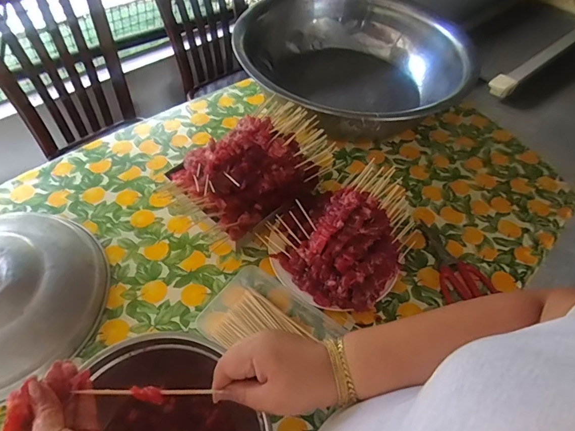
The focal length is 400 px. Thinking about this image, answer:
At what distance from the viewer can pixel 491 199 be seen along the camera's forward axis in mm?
959

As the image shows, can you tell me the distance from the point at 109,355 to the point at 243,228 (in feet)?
1.082

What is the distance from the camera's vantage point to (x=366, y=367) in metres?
0.387

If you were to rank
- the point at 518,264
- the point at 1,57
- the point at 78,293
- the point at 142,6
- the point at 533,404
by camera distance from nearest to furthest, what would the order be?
the point at 533,404, the point at 78,293, the point at 518,264, the point at 1,57, the point at 142,6

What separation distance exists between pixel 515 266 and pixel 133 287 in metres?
0.766

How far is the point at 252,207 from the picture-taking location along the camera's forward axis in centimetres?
79.4

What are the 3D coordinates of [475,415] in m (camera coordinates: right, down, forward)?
(0.103, 0.109, 0.223)

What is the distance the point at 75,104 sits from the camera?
1.348 metres

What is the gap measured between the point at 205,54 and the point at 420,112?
105.0 cm

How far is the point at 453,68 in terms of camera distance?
42.89 inches

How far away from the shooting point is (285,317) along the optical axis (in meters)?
0.712

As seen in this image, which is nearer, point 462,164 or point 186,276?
point 186,276

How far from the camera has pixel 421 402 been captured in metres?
0.264

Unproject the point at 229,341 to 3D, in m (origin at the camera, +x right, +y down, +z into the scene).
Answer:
(-0.099, 0.213, 0.671)

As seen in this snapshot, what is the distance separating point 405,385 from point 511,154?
35.60 inches

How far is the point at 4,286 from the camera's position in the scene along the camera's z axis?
627 mm

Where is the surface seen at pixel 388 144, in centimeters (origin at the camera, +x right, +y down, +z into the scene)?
(26.2, -18.4, 104.9)

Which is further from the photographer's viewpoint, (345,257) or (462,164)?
(462,164)

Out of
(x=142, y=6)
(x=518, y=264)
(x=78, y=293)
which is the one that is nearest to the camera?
(x=78, y=293)

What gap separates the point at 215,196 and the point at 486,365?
0.583m

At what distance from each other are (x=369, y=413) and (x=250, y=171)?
512 mm

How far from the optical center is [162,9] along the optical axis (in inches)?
56.40

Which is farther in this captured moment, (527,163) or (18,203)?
(527,163)
